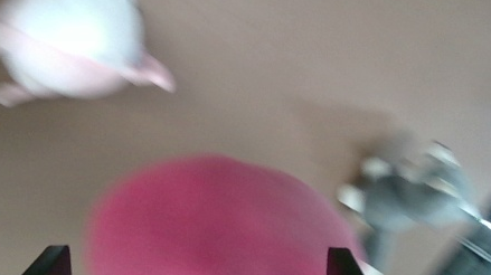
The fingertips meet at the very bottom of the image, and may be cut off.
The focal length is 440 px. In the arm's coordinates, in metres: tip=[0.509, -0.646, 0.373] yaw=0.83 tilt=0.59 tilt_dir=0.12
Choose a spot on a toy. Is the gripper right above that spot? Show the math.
Toy: pixel (211, 261)
Going straight down, the gripper lands at: (84, 81)
Offset right in the image ≈ 0.014 m
Offset up in the image ≈ -0.017 m
Image right, in the arm's axes = (cos(yaw), sin(yaw)) = (cos(0.83), sin(0.83)) = (0.675, 0.738)
Image up, in the arm's axes = (-sin(yaw), cos(yaw)) = (-0.738, 0.675)
Move = offset right × image right + offset up × image up = 0.014 × (0.675, 0.738) + (-0.017) × (-0.738, 0.675) = (0.022, -0.001) m
Goal = tip + move = (0.509, -0.646) + (0.022, -0.001) = (0.531, -0.647) m
Distance to move = √(0.022² + (-0.001)²) = 0.022 m
Lined up (within 0.02 m)? 0.022 ≥ 0.02, so no
